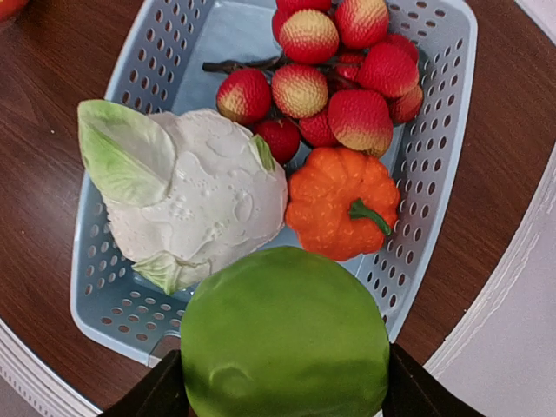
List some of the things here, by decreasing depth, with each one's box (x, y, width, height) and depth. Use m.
- red toy lychee: [299, 109, 41, 39]; 0.195 m
- red toy lychee: [255, 118, 46, 47]; 0.193 m
- red toy lychee: [388, 85, 36, 39]; 0.192 m
- red toy lychee: [272, 10, 19, 33]; 0.186 m
- red toy lychee: [385, 33, 35, 30]; 0.185 m
- red toy lychee: [335, 52, 31, 30]; 0.183 m
- light blue plastic basket: [71, 0, 406, 365]; 0.182 m
- orange toy pumpkin: [286, 147, 114, 114]; 0.181 m
- red toy lychee: [216, 69, 56, 56]; 0.171 m
- red toy lychee: [272, 64, 56, 54]; 0.167 m
- red toy lychee: [328, 89, 66, 68]; 0.160 m
- red toy lychee: [357, 42, 62, 56]; 0.159 m
- white toy cauliflower: [78, 100, 210, 194]; 0.156 m
- red toy lychee: [279, 10, 61, 54]; 0.154 m
- red toy lychee: [334, 0, 55, 50]; 0.152 m

